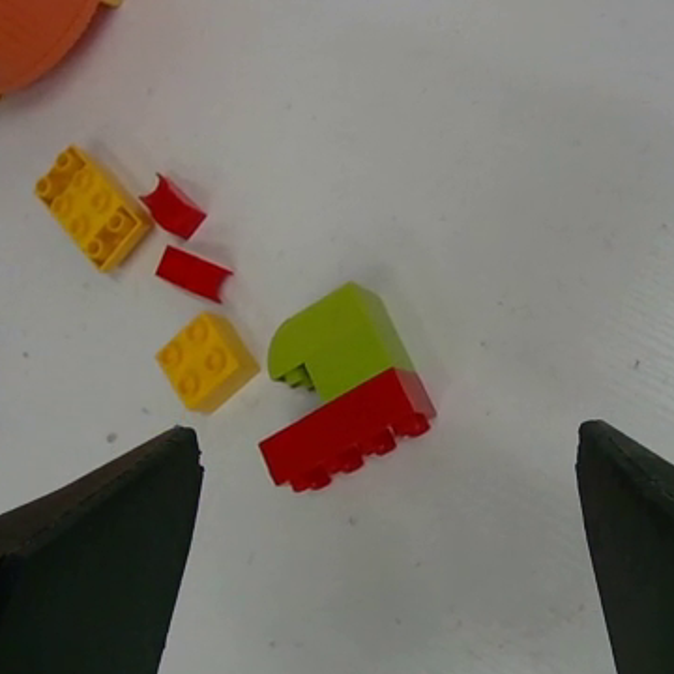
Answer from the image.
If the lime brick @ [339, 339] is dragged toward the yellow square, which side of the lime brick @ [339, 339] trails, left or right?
Right.
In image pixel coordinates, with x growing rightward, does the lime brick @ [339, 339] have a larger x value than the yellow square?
Yes.
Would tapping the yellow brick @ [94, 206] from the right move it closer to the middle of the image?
No.
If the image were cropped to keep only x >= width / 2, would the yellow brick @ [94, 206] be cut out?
Yes.
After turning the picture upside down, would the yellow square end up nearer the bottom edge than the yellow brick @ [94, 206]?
No.
